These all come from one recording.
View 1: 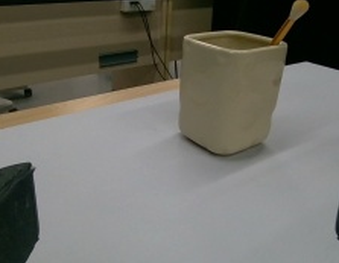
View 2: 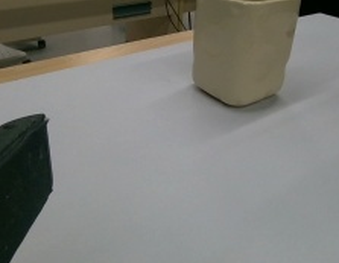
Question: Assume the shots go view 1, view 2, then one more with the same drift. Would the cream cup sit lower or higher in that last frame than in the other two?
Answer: higher

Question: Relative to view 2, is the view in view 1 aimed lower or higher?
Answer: higher

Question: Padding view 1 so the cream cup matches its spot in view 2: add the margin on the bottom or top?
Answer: bottom

